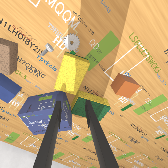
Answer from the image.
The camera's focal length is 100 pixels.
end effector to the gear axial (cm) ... 11
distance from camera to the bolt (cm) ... 21
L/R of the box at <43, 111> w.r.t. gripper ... left
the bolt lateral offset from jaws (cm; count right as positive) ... -5
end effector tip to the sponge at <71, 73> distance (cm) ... 9
